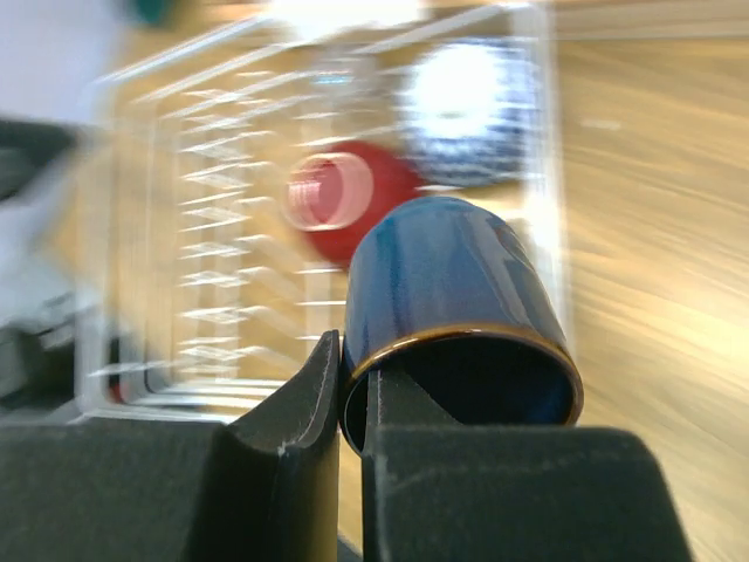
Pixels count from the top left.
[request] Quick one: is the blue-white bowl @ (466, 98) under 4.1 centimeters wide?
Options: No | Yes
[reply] No
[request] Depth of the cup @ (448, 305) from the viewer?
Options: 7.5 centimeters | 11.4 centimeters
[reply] 11.4 centimeters
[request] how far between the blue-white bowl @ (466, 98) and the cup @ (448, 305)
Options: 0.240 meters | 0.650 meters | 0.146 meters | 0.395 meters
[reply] 0.240 meters
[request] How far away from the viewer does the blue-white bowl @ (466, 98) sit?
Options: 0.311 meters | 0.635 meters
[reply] 0.311 meters
